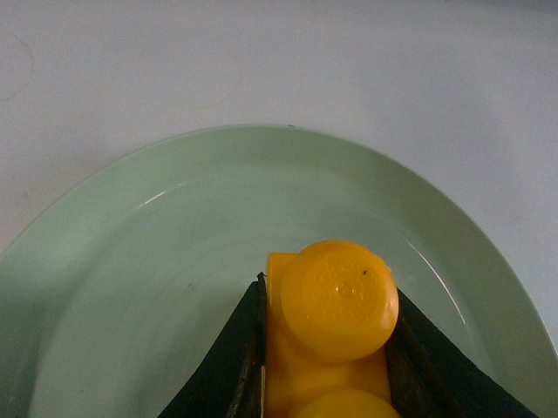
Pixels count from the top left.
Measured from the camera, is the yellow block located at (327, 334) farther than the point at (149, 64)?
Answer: No.
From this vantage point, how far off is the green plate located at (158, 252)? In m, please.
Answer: 0.128 m from the camera.
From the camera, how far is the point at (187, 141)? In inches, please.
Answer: I'd estimate 5.3 in.
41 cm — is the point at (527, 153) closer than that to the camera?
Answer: Yes.
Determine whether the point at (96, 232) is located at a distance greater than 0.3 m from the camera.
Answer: No.
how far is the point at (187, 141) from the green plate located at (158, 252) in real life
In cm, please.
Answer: About 4.4 cm.
